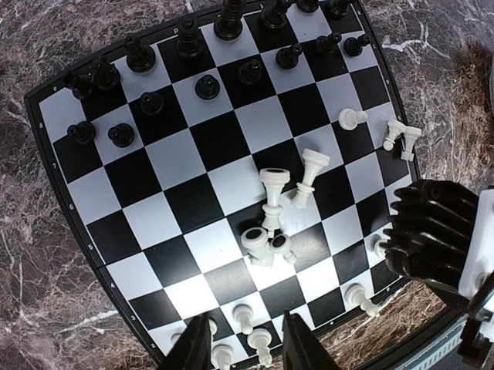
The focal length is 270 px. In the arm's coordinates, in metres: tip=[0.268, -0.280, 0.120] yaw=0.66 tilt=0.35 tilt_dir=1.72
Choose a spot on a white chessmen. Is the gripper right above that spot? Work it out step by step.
White chessmen: pixel (314, 161)
Where the gripper would land: (222, 250)
Gap right in the image ~ 0.059 m
Gap up in the image ~ 0.060 m
Image right, in the arm's axes = (cos(yaw), sin(yaw)) = (cos(0.66), sin(0.66)) = (0.790, 0.613)
Image up, in the arm's axes = (-sin(yaw), cos(yaw)) = (-0.613, 0.790)
Move = gap right * image right + gap up * image up = 0.059 * (0.790, 0.613) + 0.060 * (-0.613, 0.790) = (0.010, 0.084) m
Goal = tip + move = (0.268, -0.280) + (0.010, 0.084) = (0.278, -0.196) m
Length of the move = sqrt(0.010**2 + 0.084**2) = 0.085 m
Lined up (within 0.02 m)? 0.085 >= 0.02, so no
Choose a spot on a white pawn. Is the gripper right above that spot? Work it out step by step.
White pawn: pixel (259, 338)
Where the gripper would land: (222, 250)
Gap right in the image ~ 0.025 m
Gap up in the image ~ -0.077 m
Image right, in the arm's axes = (cos(yaw), sin(yaw)) = (cos(0.66), sin(0.66)) = (0.790, 0.613)
Image up, in the arm's axes = (-sin(yaw), cos(yaw)) = (-0.613, 0.790)
Move = gap right * image right + gap up * image up = 0.025 * (0.790, 0.613) + (-0.077) * (-0.613, 0.790) = (0.067, -0.046) m
Goal = tip + move = (0.268, -0.280) + (0.067, -0.046) = (0.335, -0.326) m
Length of the move = sqrt(0.067**2 + (-0.046)**2) = 0.081 m
Lined up (within 0.02 m)? 0.081 >= 0.02, so no
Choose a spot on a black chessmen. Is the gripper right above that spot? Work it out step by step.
Black chessmen: pixel (141, 57)
Where the gripper would land: (222, 250)
Gap right in the image ~ -0.049 m
Gap up in the image ~ 0.129 m
Image right, in the arm's axes = (cos(yaw), sin(yaw)) = (cos(0.66), sin(0.66)) = (0.790, 0.613)
Image up, in the arm's axes = (-sin(yaw), cos(yaw)) = (-0.613, 0.790)
Move = gap right * image right + gap up * image up = -0.049 * (0.790, 0.613) + 0.129 * (-0.613, 0.790) = (-0.118, 0.072) m
Goal = tip + move = (0.268, -0.280) + (-0.118, 0.072) = (0.150, -0.208) m
Length of the move = sqrt((-0.118)**2 + 0.072**2) = 0.138 m
Lined up (within 0.02 m)? 0.138 >= 0.02, so no
